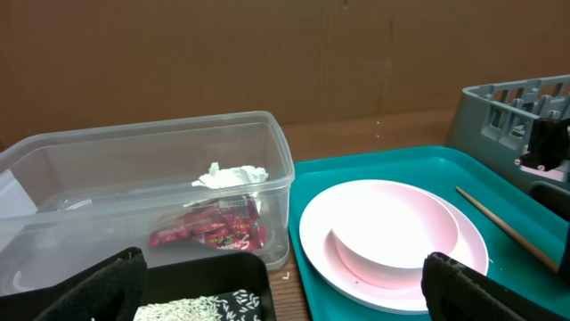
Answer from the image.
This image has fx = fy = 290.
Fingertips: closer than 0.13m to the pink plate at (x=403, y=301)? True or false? False
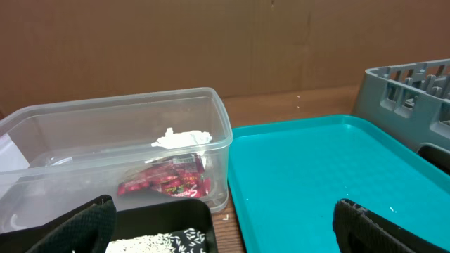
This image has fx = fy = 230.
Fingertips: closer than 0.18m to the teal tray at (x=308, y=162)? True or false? False
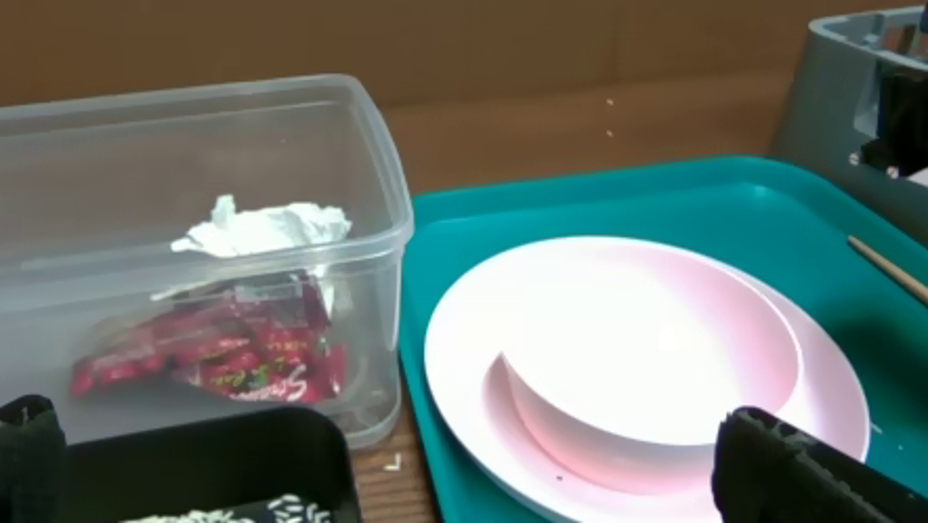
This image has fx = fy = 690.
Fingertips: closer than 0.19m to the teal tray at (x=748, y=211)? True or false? False
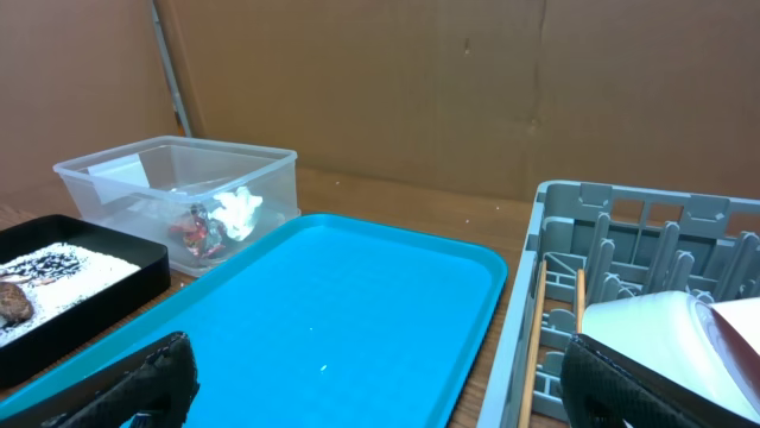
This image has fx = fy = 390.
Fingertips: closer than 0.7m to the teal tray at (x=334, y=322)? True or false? True
